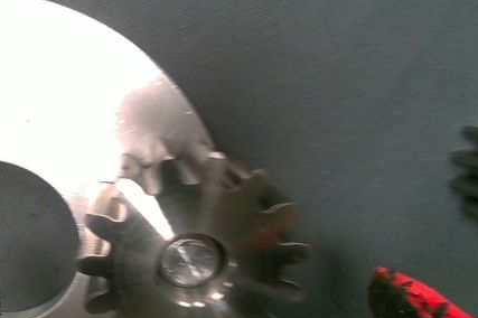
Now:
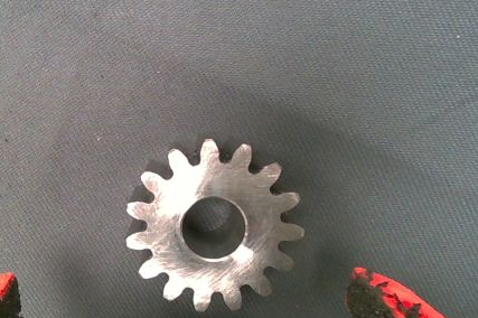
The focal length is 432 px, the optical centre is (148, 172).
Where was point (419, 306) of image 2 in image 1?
on the gripper
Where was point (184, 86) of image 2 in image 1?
out of view
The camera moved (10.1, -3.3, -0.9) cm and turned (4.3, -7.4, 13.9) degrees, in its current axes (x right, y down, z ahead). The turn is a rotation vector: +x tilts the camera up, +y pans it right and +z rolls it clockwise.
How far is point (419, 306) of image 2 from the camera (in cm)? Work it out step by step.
Match in image 1: it moves with the camera, so can't triangulate
Estimated depth ≈ 7.9 cm
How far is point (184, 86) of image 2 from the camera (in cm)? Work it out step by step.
Match in image 1: out of view, so can't triangulate
Estimated depth ≈ 12.0 cm
